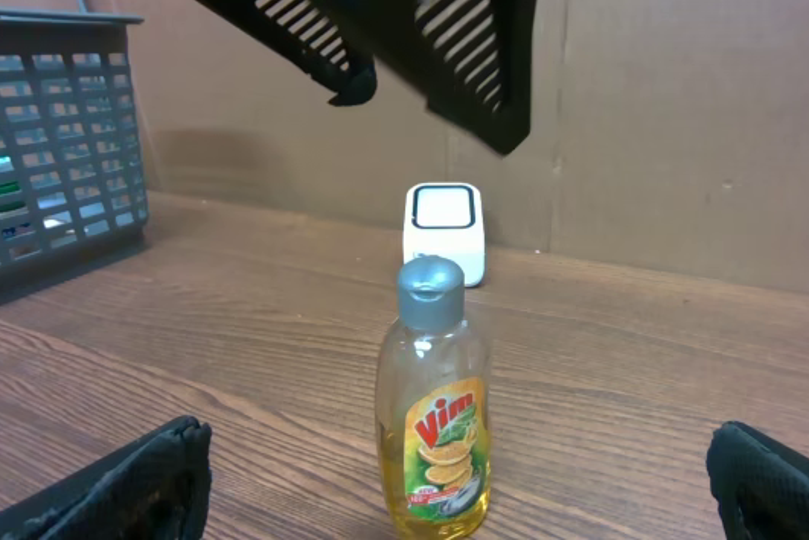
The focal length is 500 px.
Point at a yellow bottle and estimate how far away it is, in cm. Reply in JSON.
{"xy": [436, 363], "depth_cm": 22.8}
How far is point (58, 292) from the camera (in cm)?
54.6
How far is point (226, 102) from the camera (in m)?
0.79
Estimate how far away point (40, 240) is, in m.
0.53
